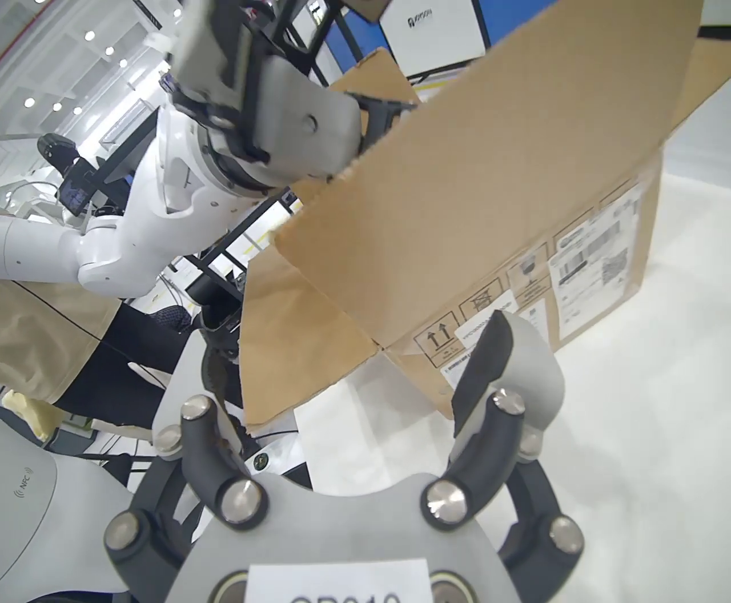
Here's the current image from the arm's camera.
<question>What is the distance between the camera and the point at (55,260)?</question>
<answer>~15.1 inches</answer>
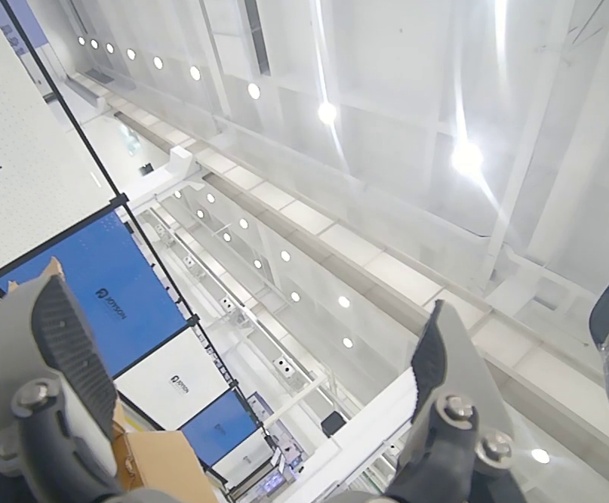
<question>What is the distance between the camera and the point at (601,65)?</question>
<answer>~123.2 inches</answer>
